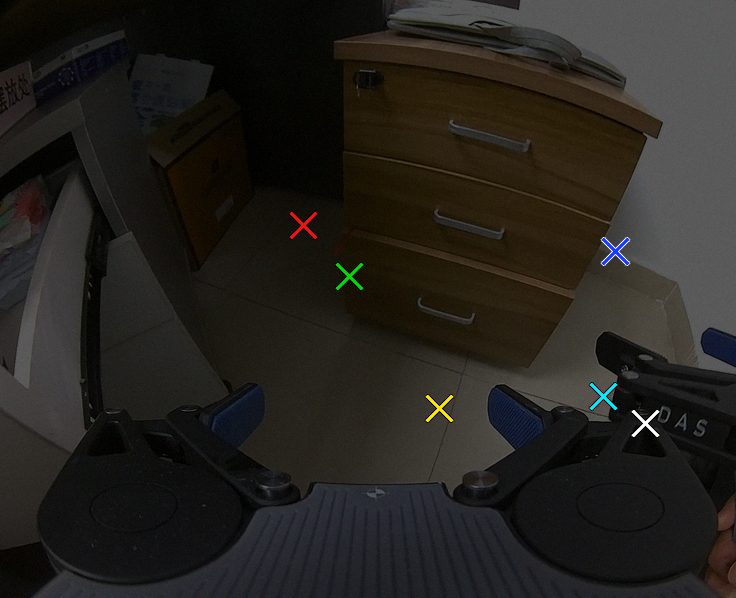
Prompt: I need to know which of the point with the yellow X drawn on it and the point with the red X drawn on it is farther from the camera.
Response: the point with the red X drawn on it

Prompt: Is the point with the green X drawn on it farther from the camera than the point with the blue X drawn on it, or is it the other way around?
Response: the point with the blue X drawn on it

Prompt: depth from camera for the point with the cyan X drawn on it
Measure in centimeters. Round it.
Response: 65 cm

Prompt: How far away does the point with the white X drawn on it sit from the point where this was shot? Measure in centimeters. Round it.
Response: 7 cm

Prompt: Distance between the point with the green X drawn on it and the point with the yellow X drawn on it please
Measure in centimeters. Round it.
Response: 31 cm

